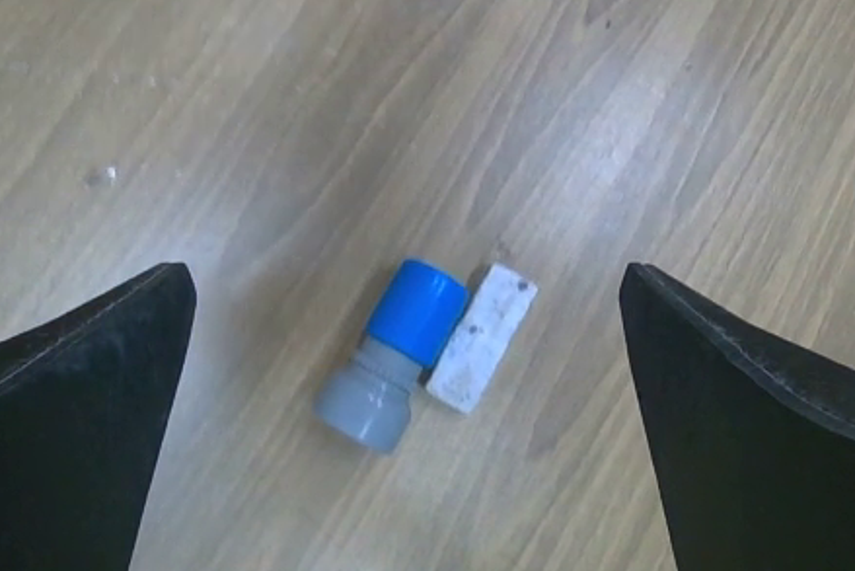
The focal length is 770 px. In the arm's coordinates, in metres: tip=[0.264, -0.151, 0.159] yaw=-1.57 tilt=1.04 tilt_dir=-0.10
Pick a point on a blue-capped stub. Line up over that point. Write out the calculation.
Blue-capped stub: pixel (396, 355)
Spot straight below the gripper: (356, 295)
Error right in the picture: about 0.012 m
Error up in the picture: about -0.020 m
Picture right, in the arm's axes = (cos(yaw), sin(yaw)) = (cos(-1.57), sin(-1.57)) = (0.001, -1.000)
Picture up, in the arm's axes = (-sin(yaw), cos(yaw)) = (1.000, 0.001)
Move = error right * picture right + error up * picture up = 0.012 * (0.001, -1.000) + (-0.020) * (1.000, 0.001) = (-0.020, -0.012) m
Goal = tip + move = (0.264, -0.151) + (-0.020, -0.012) = (0.244, -0.163) m
Length of the move = sqrt((-0.020)^2 + (-0.012)^2) = 0.023 m
Lined up before moving (within 0.02 m)? 0.023 >= 0.02, so no
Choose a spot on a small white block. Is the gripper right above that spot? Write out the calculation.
Small white block: pixel (482, 334)
Spot straight below the gripper: (356, 295)
Error right in the picture: about 0.046 m
Error up in the picture: about -0.014 m
Picture right, in the arm's axes = (cos(yaw), sin(yaw)) = (cos(-1.57), sin(-1.57)) = (0.001, -1.000)
Picture up, in the arm's axes = (-sin(yaw), cos(yaw)) = (1.000, 0.001)
Move = error right * picture right + error up * picture up = 0.046 * (0.001, -1.000) + (-0.014) * (1.000, 0.001) = (-0.014, -0.046) m
Goal = tip + move = (0.264, -0.151) + (-0.014, -0.046) = (0.250, -0.197) m
Length of the move = sqrt((-0.014)^2 + (-0.046)^2) = 0.048 m
Lined up (within 0.02 m)? 0.048 >= 0.02, so no
